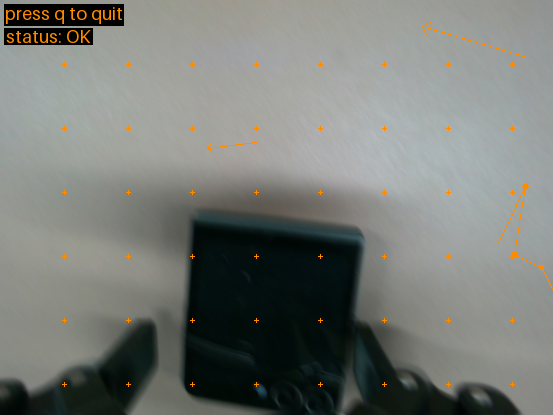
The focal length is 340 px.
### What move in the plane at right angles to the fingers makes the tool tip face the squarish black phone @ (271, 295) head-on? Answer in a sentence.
Translate 0.8 cm right and 2.7 cm up.

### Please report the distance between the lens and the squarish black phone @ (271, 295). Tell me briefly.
Around 13.8 cm.

